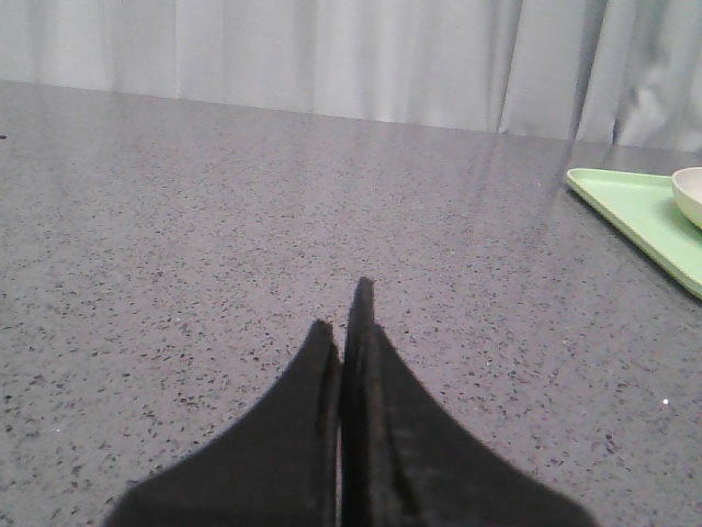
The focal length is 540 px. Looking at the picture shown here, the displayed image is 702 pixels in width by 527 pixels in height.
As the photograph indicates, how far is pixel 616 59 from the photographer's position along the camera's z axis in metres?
0.714

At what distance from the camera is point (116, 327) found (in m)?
0.257

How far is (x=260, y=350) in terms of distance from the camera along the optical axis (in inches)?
9.89

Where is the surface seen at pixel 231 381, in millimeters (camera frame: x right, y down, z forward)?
(-51, 61, 231)

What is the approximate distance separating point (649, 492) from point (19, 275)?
1.019 ft

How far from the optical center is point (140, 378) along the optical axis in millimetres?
227

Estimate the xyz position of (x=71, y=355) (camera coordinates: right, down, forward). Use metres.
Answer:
(-0.122, 0.050, 0.236)

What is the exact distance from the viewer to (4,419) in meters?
0.200

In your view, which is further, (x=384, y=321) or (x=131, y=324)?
(x=384, y=321)

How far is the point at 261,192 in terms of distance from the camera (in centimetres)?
44.1

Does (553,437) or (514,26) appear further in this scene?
(514,26)

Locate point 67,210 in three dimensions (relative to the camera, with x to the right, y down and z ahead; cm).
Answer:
(-19.4, -2.0, 37.0)

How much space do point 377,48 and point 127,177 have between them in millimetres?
398

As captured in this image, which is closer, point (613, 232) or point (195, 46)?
point (613, 232)

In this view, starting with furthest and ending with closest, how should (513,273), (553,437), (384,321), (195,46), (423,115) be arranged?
(423,115) > (195,46) > (513,273) > (384,321) > (553,437)

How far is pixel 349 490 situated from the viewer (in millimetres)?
91

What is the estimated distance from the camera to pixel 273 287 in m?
0.305

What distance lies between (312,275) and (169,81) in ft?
1.649

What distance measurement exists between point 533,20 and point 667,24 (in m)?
0.180

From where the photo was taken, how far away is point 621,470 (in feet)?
0.681

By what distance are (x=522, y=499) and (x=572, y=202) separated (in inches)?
18.92

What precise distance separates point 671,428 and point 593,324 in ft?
0.258

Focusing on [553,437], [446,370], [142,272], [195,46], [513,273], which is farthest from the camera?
[195,46]
